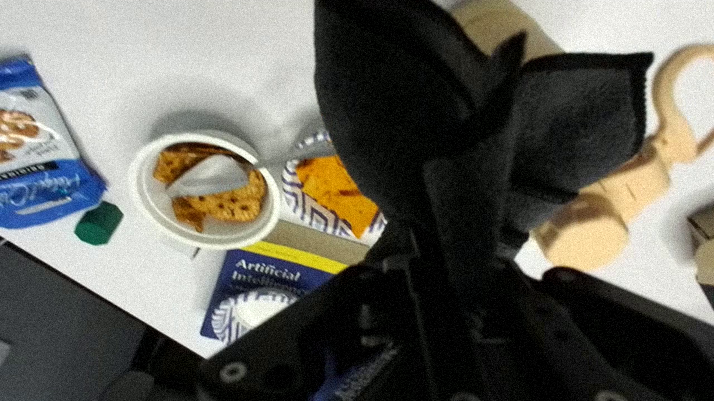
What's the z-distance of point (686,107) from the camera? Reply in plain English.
From where the picture was taken, point (686,107) is about 44.6 cm away.
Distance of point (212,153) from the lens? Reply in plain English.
Point (212,153) lies at roughly 42.7 cm from the camera.
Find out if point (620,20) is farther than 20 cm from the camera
yes
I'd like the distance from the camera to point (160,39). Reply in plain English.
Relative to the camera, point (160,39) sits at a depth of 38.9 cm.
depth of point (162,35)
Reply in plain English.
Point (162,35) sits 38.6 cm from the camera.
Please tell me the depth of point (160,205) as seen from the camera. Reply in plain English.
Point (160,205) is at a depth of 46.4 cm.
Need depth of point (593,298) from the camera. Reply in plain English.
Measured from the camera, point (593,298) is 10.9 cm away.
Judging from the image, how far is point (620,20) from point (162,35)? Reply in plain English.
The distance separating point (620,20) and point (162,35) is roughly 43.1 cm.
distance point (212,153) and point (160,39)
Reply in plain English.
Measured in 3D, the distance from point (212,153) to point (160,39) is 11.6 cm.
